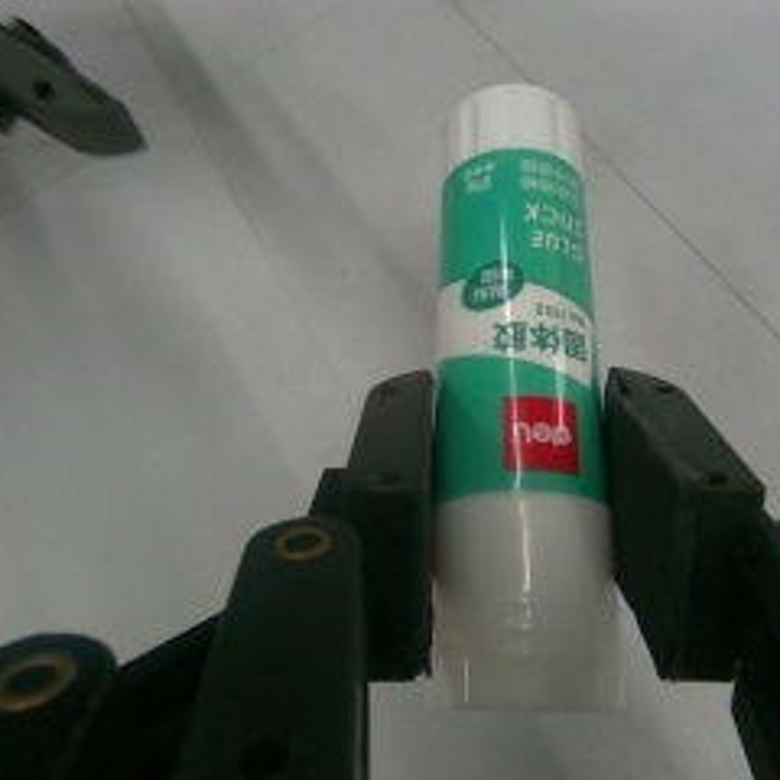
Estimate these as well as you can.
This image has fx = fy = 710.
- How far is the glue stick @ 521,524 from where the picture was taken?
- 77 millimetres
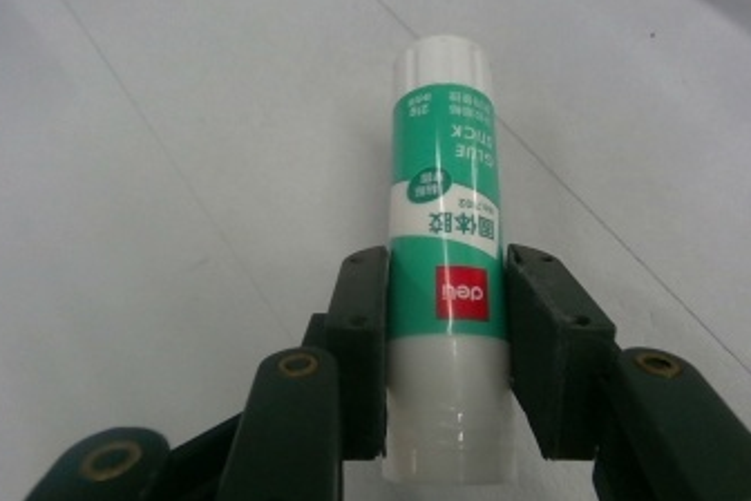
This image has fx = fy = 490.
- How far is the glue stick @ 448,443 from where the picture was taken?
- 78 millimetres
